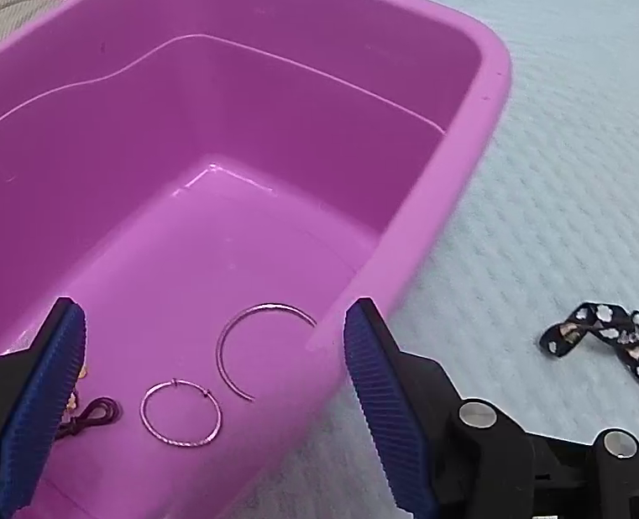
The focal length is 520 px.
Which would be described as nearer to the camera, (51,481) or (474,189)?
(51,481)

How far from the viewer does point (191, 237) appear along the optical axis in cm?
38.4

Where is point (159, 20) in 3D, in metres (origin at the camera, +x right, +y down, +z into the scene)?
(-0.106, -0.163, 0.314)

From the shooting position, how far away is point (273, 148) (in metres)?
0.380

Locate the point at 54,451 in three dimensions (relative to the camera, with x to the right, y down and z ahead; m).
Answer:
(-0.164, 0.132, 0.289)

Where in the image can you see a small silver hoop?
(182, 415)

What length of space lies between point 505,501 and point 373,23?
256 millimetres

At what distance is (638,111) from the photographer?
0.464 m

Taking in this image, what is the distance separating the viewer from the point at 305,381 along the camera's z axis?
13.8 cm

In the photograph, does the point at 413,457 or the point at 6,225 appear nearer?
the point at 413,457

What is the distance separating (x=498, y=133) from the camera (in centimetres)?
44.4

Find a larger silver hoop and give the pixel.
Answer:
(265, 348)

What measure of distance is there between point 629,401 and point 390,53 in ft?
0.937

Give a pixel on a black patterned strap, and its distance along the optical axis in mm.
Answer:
(622,348), 319 mm

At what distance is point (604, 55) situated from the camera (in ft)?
1.696

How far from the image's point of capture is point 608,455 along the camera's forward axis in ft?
0.227

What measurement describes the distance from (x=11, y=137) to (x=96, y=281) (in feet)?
0.440

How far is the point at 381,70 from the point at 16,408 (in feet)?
0.855

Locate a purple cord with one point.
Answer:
[91,411]

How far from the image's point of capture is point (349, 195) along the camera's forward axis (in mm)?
367
